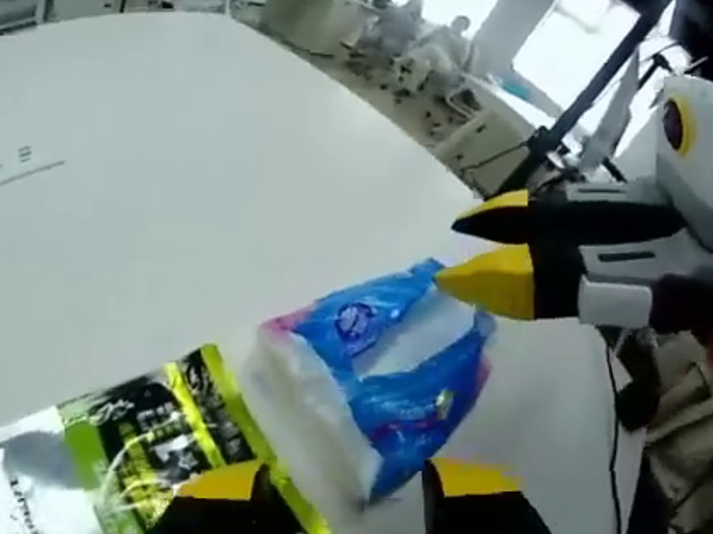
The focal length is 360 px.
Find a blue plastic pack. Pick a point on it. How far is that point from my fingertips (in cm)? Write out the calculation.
Where the fingertips would meet: at (342, 443), depth ≈ 12.4 cm
Blue plastic pack: at (392, 317), depth ≈ 17.2 cm
Ahead = object depth − fingertip depth = 17.2 − 12.4 = 4.8 cm
Right of the fingertips ≈ 2.3 cm
Down from the fingertips ≈ -4.4 cm
Distance = √(ahead² + right² + down²) = √(4.8² + 2.3² + (-4.4)²) = 6.9 cm
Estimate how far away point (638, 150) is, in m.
2.441
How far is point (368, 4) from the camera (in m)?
3.080
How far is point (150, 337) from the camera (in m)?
0.174
